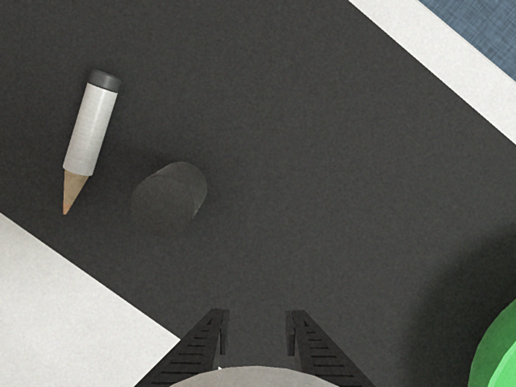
**Question:** how far r the fingers from the marker
A rough figure will do.
**Answer:** about 151 mm

**Question:** In the picture from the camera on the wrist, what's the up/down difference between the cylinder and the gripper's direction line? A rough figure will do.
**Answer:** up 32 mm

**Question:** Is the target, the cylinder, left or right of where the fingers are?
**Answer:** left

**Question:** Must the end effector translate rightward to align with the spot at pixel (480, 307)? Answer yes or no.
**Answer:** yes

**Question:** I need to line up with the spot at pixel (458, 177). How far sideways? A rough figure will do.
**Answer:** right 122 mm

